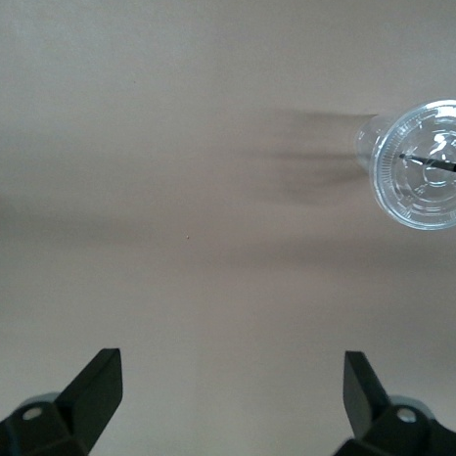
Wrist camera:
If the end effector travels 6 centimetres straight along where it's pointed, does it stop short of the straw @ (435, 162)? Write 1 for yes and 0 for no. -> 1
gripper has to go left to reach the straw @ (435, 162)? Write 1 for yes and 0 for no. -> 0
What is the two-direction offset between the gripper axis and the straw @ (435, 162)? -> right by 14.0 centimetres, up by 9.0 centimetres
